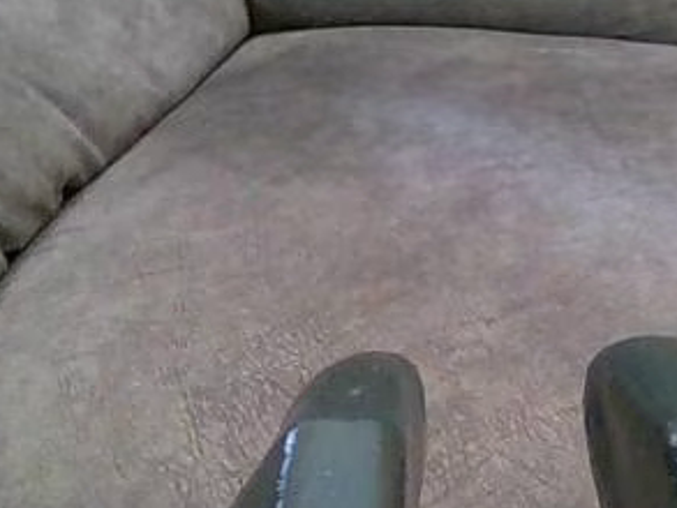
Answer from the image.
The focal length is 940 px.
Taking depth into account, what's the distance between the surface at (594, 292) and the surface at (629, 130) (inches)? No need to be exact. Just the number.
6
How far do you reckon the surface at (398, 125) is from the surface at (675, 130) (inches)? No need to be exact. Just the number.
6
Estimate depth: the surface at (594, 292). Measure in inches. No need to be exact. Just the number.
15
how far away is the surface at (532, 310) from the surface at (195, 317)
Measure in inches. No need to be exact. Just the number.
6
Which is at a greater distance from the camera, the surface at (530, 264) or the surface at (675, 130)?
surface at (675, 130)
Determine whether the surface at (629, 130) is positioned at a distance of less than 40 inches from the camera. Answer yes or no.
yes
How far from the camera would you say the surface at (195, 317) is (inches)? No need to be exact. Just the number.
16
